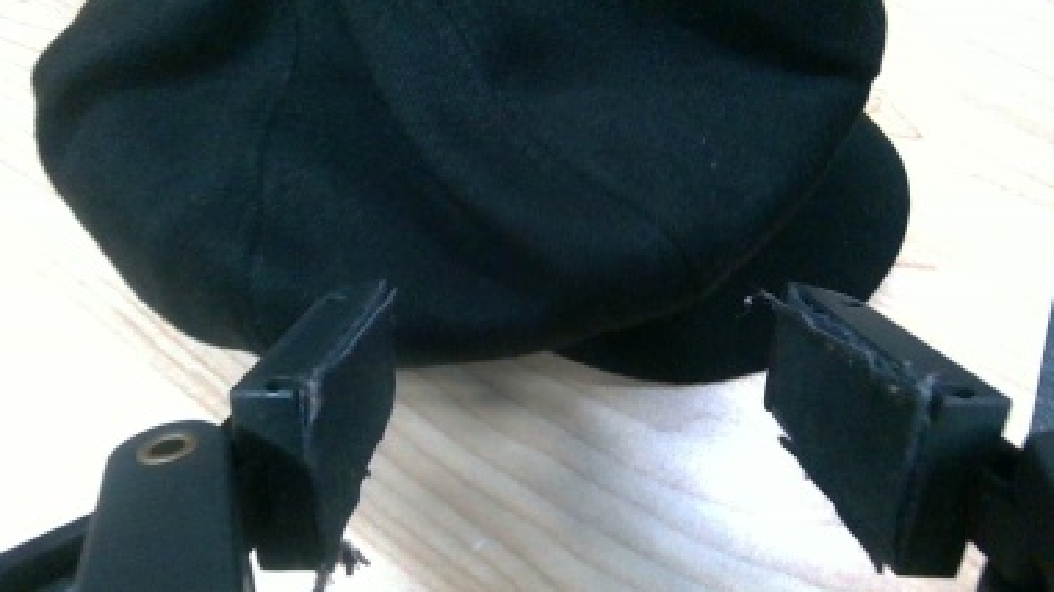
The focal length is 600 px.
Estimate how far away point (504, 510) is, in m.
0.17
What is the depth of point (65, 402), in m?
0.17
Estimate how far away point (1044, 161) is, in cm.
24.9
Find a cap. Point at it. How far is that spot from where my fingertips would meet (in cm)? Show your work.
Where the fingertips would meet: at (569, 330), depth ~ 11.2 cm
Cap: at (491, 142), depth ~ 12.9 cm
Ahead = object depth - fingertip depth = 12.9 - 11.2 = 1.7 cm
Right of the fingertips ~ -1.5 cm
Down from the fingertips ~ -3.9 cm
Total distance = sqrt(ahead**2 + right**2 + down**2) = sqrt(1.7**2 + (-1.5)**2 + (-3.9)**2) = 4.5 cm
